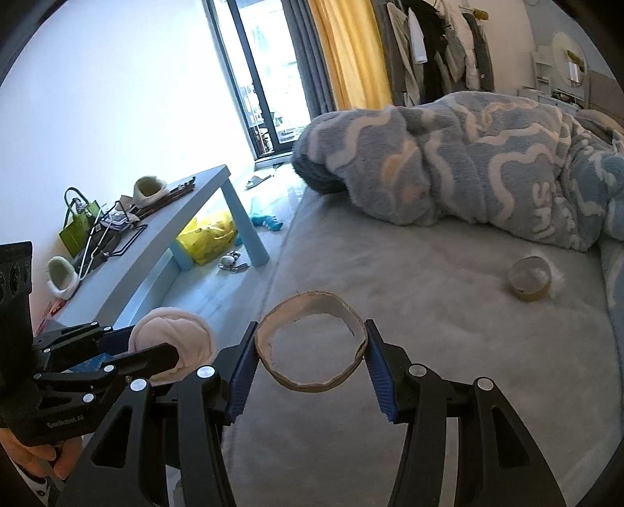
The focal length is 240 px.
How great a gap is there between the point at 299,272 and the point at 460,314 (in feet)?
0.59

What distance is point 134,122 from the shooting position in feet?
2.66

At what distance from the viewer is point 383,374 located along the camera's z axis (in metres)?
0.08

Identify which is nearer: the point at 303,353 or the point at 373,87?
the point at 303,353

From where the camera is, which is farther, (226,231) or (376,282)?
(226,231)

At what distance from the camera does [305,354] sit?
0.19 metres

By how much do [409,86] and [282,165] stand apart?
131.2cm

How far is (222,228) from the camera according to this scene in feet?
3.91

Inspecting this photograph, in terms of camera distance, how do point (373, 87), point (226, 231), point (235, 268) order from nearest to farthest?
1. point (235, 268)
2. point (226, 231)
3. point (373, 87)

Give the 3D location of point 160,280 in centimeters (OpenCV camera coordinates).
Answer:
(-75.7, 8.8, 102.9)

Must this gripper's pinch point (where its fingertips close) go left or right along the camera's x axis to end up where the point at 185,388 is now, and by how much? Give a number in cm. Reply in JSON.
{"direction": "left", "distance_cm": 4.4}

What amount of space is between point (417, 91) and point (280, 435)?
1827mm

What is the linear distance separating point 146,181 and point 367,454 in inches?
34.33

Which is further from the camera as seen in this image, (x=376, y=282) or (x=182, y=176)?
(x=182, y=176)

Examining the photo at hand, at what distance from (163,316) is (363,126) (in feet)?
0.90

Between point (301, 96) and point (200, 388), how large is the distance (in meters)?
2.40

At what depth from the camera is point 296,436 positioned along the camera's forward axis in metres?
0.14

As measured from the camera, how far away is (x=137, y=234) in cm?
51.0

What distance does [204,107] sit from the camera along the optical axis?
1.40 meters

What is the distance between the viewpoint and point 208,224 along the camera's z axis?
1.17 meters

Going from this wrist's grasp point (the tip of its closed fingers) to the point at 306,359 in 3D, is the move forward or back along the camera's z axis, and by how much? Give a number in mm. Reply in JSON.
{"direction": "forward", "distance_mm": 59}

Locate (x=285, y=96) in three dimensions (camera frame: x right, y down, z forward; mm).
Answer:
(-241, -1581, 1859)

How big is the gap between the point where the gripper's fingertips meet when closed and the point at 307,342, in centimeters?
7.9

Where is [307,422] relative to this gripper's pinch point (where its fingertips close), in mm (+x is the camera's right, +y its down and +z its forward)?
(-3, 78, 16)

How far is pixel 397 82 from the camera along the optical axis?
119.7 centimetres

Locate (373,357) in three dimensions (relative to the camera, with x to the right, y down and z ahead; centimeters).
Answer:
(2.7, 4.1, 9.6)

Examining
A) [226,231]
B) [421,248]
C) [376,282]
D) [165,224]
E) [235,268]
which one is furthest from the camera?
[226,231]
